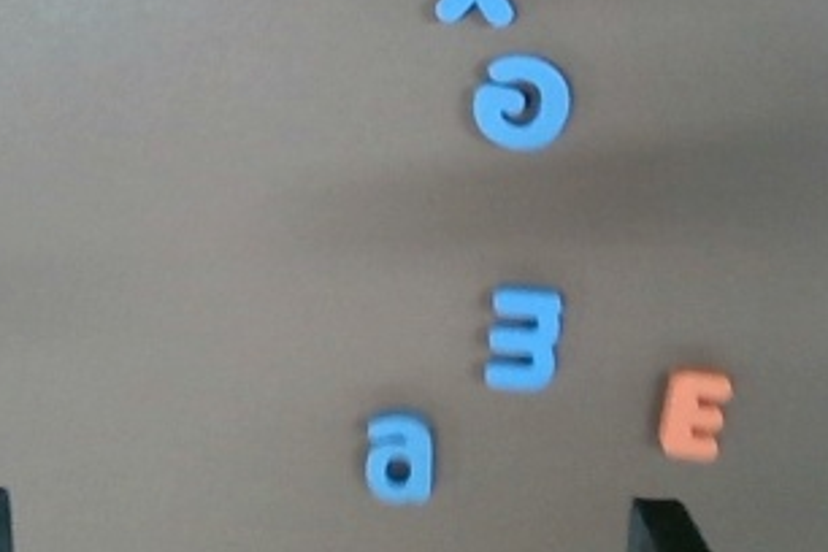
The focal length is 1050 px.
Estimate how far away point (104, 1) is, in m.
0.36
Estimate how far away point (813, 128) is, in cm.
37.1
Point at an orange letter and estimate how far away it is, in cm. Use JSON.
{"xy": [694, 399], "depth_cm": 38.4}
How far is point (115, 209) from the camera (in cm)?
37.9
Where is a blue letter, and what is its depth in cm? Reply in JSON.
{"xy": [526, 93], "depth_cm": 36.8}
